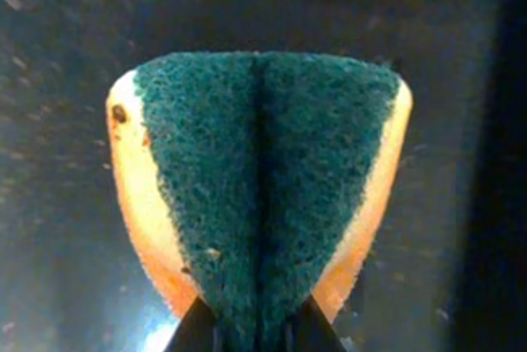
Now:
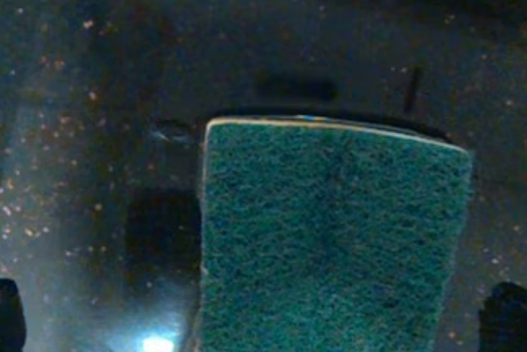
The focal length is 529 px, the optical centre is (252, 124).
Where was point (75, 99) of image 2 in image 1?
[8, 66]
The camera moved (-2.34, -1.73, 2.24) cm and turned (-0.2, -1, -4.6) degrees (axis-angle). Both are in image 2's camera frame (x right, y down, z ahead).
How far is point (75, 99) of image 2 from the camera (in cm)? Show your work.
Same point in image 1: (8, 66)
Lens distortion: small
Corrected for the turn = (8, 66) rotated by (0.2, 1, 4.6) degrees = (24, 46)
Parallax in y = 46 − 99 = -53 px
Pixels from centre = 46 − 124 = -78 px
Depth = (focal length × move down − pixels from centre × move ahead) / parallax = (529 × (-1.73) − (-78) × 2.24) / (-53) = (-915.17 − (-174.72)) / (-53) = -740.45 / (-53) = 14.0 cm
